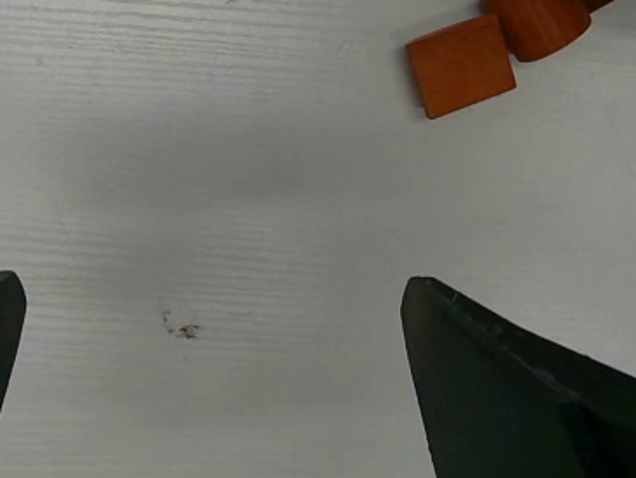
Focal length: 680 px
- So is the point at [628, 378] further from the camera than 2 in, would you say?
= Yes.
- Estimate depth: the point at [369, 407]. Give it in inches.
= 11.7
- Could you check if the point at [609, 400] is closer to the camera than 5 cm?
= No.
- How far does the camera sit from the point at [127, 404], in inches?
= 10.7
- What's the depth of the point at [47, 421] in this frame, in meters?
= 0.267
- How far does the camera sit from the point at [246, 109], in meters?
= 0.257
